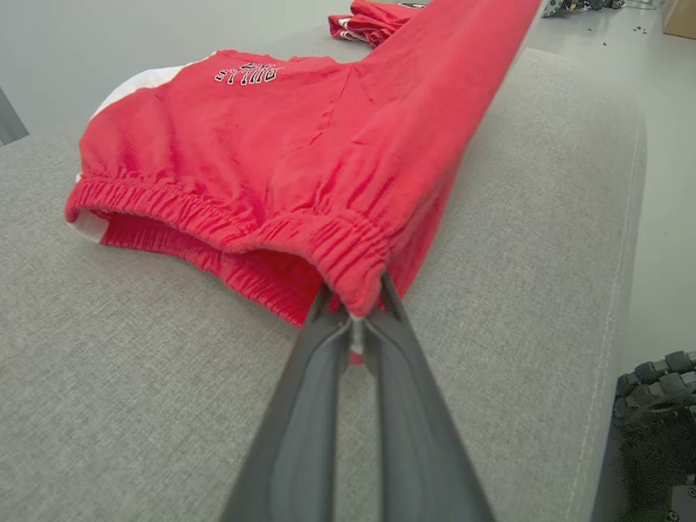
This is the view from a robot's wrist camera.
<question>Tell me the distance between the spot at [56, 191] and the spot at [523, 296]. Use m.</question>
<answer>about 0.292 meters</answer>
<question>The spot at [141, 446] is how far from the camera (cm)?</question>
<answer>about 12.7 centimeters</answer>
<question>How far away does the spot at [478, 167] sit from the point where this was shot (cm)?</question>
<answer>about 25.4 centimeters</answer>
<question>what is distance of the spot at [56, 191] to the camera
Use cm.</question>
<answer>about 22.1 centimeters</answer>
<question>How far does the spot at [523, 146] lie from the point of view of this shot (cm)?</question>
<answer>about 28.3 centimeters</answer>
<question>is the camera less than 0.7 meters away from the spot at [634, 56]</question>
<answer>no</answer>
